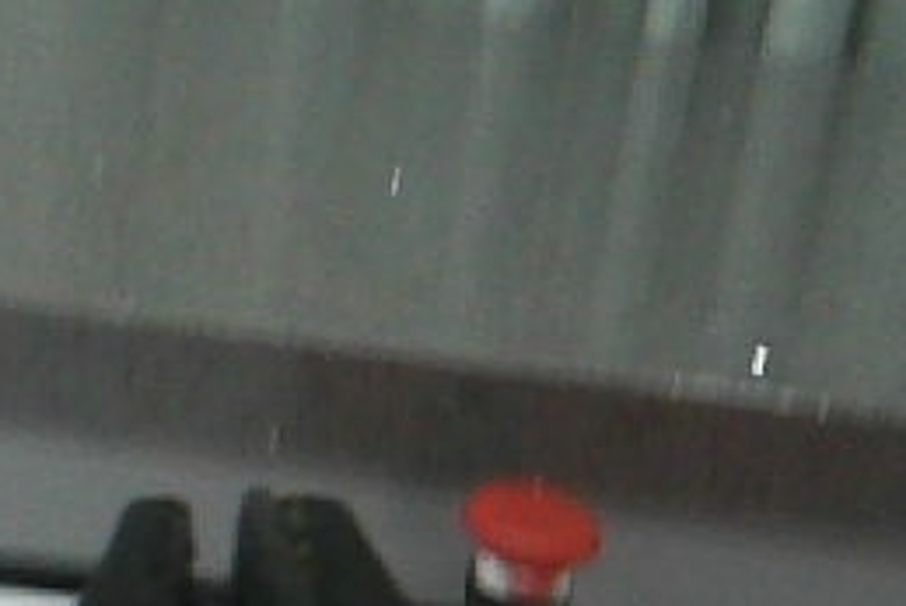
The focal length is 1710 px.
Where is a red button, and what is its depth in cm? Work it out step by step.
Location: (526, 520)
Opposite edges: (466, 525), (596, 525)
Size in the image = 596 − 466 = 130 px
Physical size ≈ 3.6 cm
Distance = focal length × physical size / size in the image = 1710 × 3.6 / 130 = 47.4 cm
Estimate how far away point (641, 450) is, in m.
0.535
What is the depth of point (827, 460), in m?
0.533
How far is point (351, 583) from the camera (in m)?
0.107
